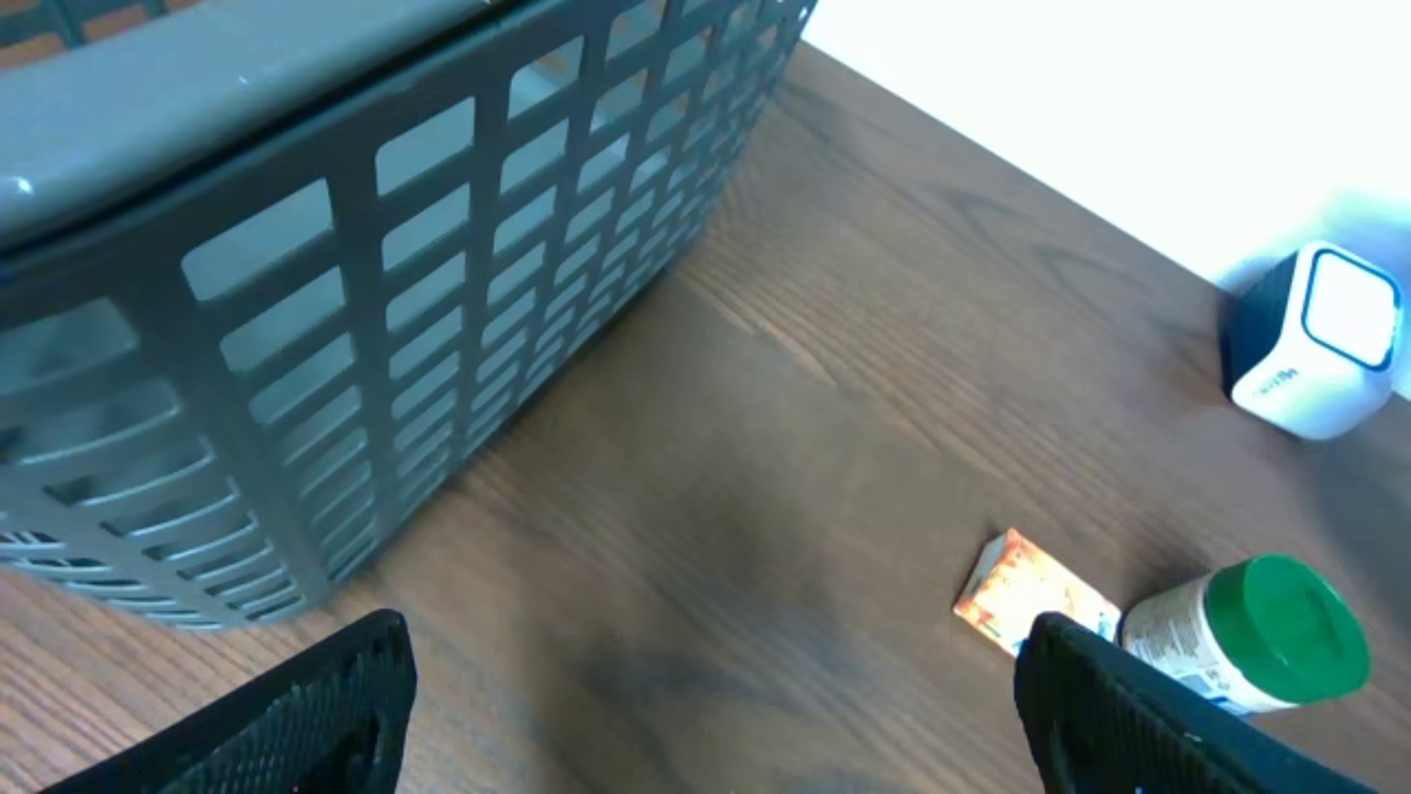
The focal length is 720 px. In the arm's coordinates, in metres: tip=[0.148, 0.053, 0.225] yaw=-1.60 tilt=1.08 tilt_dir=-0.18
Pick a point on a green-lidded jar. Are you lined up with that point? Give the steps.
Green-lidded jar: pixel (1251, 631)
Going straight down, the gripper lands: below the image
Offset right in the image: about 0.304 m
Offset up in the image: about 0.073 m
Image right, in the arm's axes = (cos(yaw), sin(yaw)) = (cos(-1.60), sin(-1.60)) = (-0.029, -1.000)
Image up, in the arm's axes = (-sin(yaw), cos(yaw)) = (1.000, -0.029)
Move = offset right * image right + offset up * image up = 0.304 * (-0.029, -1.000) + 0.073 * (1.000, -0.029) = (0.064, -0.306) m
Target = tip + move = (0.148, 0.053) + (0.064, -0.306) = (0.212, -0.253) m
Length of the move = sqrt(0.064^2 + (-0.306)^2) = 0.313 m
Lined up (within 0.02 m)? 0.313 >= 0.02, so no
